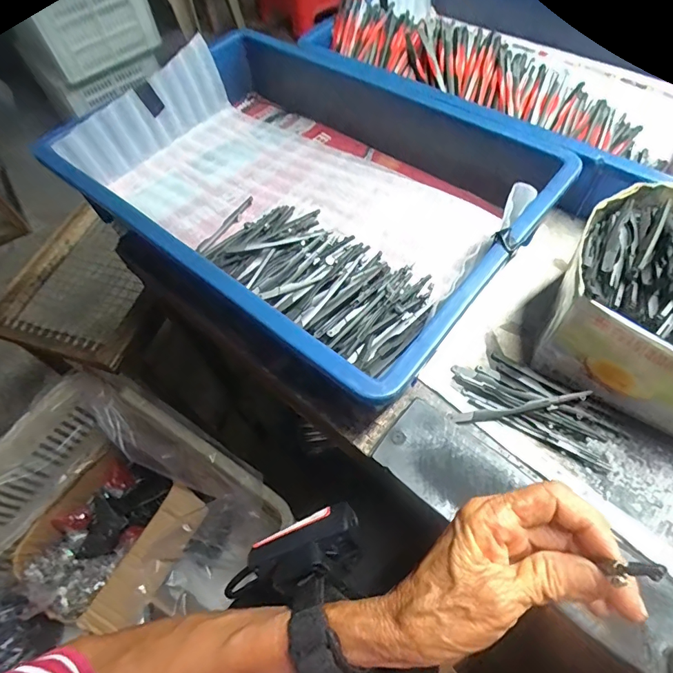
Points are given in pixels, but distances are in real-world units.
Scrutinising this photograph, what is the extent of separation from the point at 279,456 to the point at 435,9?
2.724 ft

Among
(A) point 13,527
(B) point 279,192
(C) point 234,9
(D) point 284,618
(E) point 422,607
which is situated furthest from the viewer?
(C) point 234,9

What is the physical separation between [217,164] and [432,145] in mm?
239

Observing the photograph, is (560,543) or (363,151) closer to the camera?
(560,543)

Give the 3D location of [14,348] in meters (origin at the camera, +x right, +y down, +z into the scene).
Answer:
(-0.784, 0.029, 1.062)

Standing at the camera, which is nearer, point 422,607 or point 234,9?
point 422,607

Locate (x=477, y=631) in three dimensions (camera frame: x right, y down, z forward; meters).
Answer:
(0.065, 0.135, 0.200)

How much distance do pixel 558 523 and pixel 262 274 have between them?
29.2 centimetres

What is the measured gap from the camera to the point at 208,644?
246 mm

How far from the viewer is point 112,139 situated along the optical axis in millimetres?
476

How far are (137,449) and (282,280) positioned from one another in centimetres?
47.9

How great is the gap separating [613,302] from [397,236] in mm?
204

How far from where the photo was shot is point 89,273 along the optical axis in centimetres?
64.3

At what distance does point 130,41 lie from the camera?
1.213m

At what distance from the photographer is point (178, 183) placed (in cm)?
47.2

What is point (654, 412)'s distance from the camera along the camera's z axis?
30.6 cm

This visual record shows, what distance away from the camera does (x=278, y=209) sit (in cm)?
44.3

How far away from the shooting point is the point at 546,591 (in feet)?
0.674

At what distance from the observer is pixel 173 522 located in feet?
2.282

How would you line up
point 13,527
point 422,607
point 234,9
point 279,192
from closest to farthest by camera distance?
1. point 422,607
2. point 279,192
3. point 13,527
4. point 234,9

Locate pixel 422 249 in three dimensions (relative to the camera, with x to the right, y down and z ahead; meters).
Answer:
(0.081, -0.082, 0.411)

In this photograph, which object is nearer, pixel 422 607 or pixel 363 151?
pixel 422 607

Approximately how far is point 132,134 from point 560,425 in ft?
1.674
